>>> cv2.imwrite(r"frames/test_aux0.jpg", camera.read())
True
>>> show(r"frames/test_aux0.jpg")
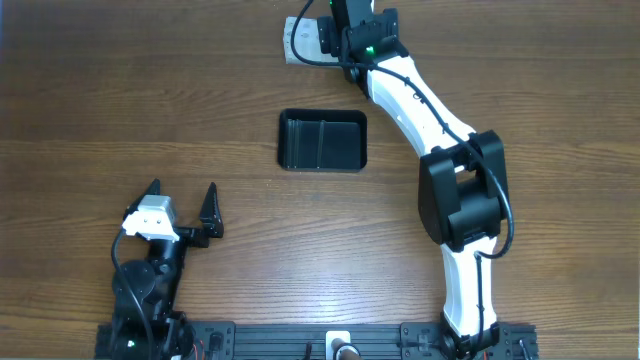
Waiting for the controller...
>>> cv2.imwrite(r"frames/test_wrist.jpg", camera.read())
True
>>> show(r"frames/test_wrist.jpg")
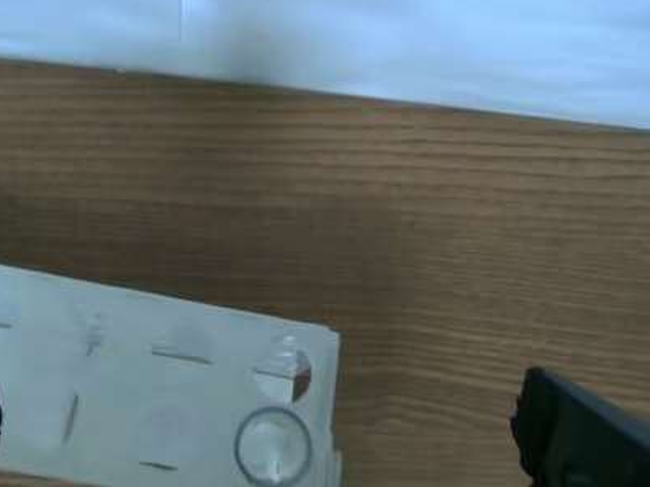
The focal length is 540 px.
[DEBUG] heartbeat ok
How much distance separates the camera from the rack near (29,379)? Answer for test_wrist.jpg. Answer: 14.2 cm
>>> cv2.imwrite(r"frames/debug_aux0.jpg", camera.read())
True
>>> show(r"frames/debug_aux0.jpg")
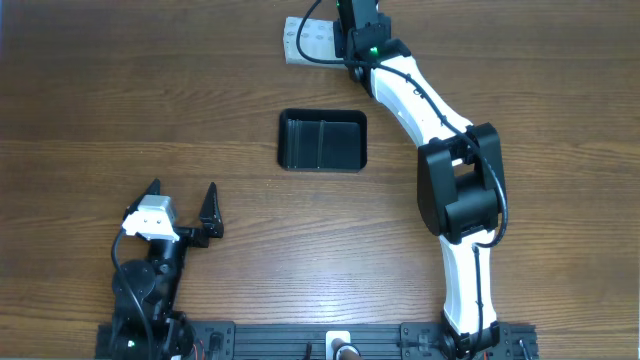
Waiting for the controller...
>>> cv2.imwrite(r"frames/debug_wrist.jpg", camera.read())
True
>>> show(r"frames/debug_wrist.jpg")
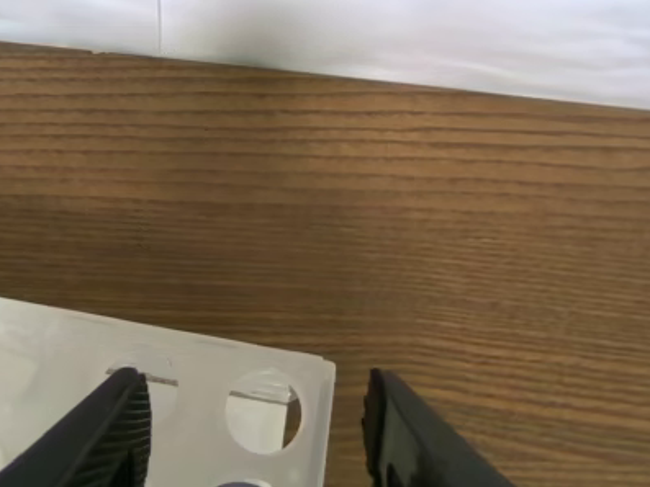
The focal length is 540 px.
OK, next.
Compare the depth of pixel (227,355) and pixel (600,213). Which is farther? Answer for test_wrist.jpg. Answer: pixel (600,213)
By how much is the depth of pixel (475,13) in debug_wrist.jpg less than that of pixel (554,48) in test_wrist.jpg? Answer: 4.2 cm
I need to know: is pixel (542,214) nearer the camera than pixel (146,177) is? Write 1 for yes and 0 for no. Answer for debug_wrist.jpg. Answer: 0
